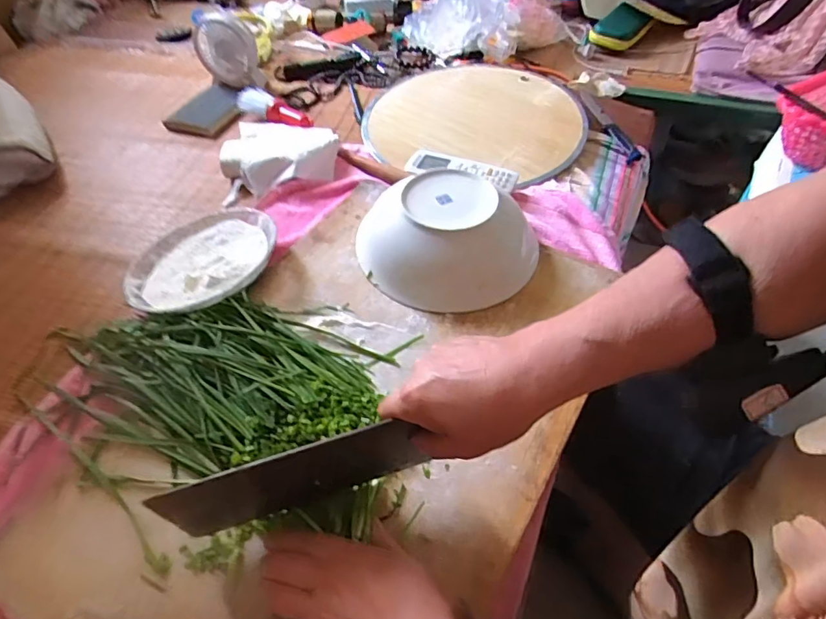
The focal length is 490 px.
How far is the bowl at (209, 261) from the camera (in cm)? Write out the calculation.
Edge pixels: (124, 296), (276, 233)
Physical size: about 19.9 cm
Size in pixels = sqrt((276 - 124)^2 + (296 - 233)^2) = 165 px
Distance = focal length * physical size / size in pixels = 490 * 19.9 / 165 = 59.1 cm
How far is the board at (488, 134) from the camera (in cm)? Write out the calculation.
Edge pixels: (370, 107), (586, 141)
Physical size: about 35.3 cm
Size in pixels = sqrt((586 - 370)^2 + (141 - 107)^2) = 219 px
Distance = focal length * physical size / size in pixels = 490 * 35.3 / 219 = 79.0 cm
